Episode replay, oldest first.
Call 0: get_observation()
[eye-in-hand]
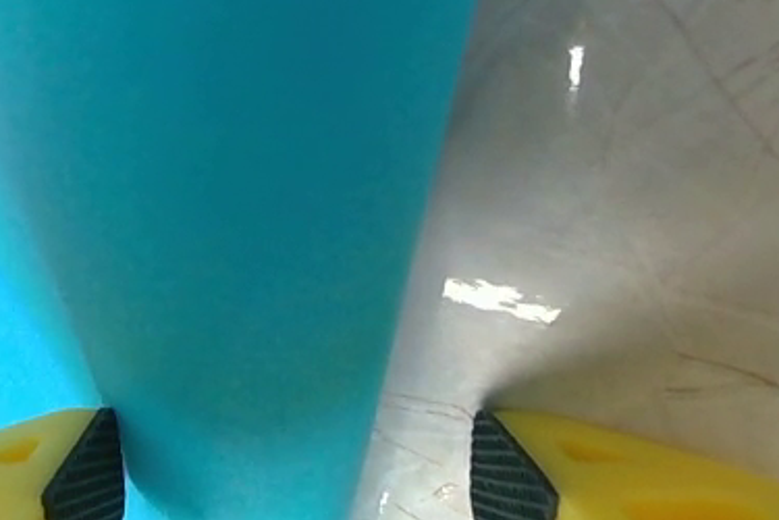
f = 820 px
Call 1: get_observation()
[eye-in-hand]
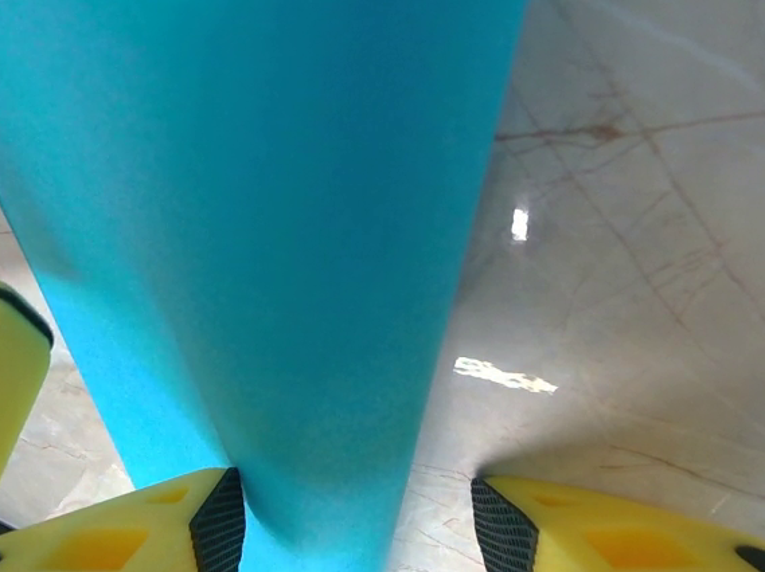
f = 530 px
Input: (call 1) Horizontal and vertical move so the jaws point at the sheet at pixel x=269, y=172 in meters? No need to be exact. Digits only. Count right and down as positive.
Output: (-0.01, -0.06)
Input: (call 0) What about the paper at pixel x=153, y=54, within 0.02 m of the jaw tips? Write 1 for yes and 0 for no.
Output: 0
